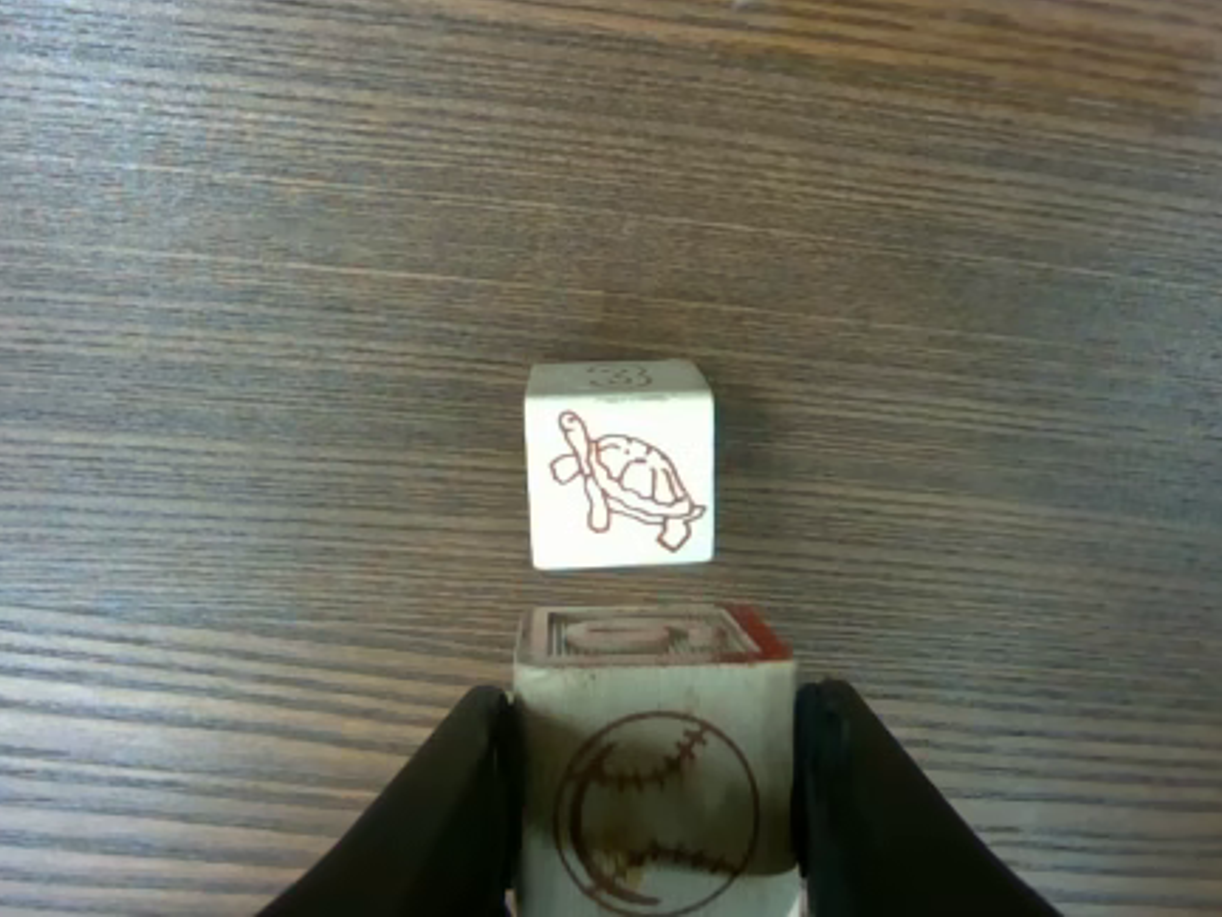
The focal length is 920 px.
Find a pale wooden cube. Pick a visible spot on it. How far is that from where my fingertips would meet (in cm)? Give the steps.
Where the fingertips would meet: pixel (650, 735), depth ≈ 9.5 cm
Pale wooden cube: pixel (616, 413), depth ≈ 14.6 cm
Forward = object depth - fingertip depth = 14.6 - 9.5 = 5.1 cm
Right of the fingertips ≈ -0.6 cm
Down from the fingertips ≈ -3.3 cm
Straight-line distance = sqrt(forward^2 + right^2 + down^2) = sqrt(5.1^2 + (-0.6)^2 + (-3.3)^2) = 6.1 cm
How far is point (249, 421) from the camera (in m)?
0.171
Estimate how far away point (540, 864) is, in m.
0.092
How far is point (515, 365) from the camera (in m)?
0.172
